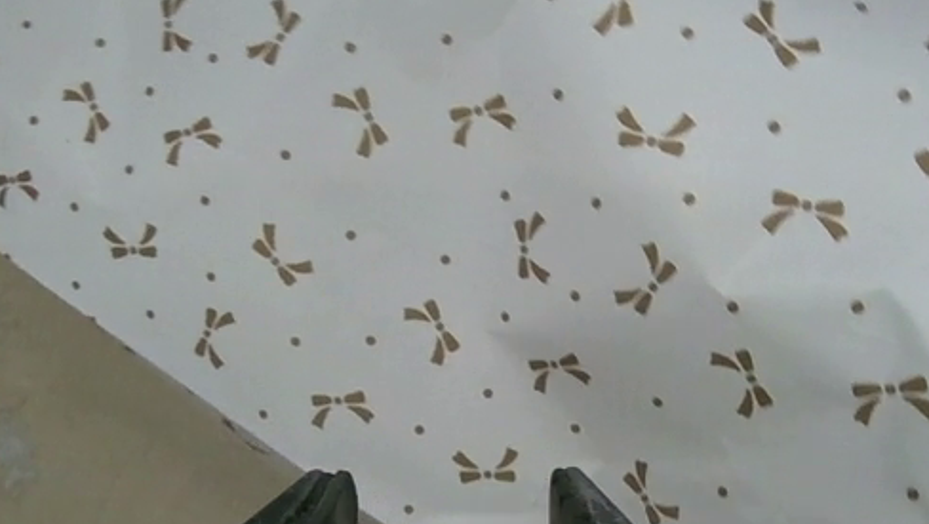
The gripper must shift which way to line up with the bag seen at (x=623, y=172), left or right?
right
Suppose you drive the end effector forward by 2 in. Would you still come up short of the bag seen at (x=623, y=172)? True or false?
True.
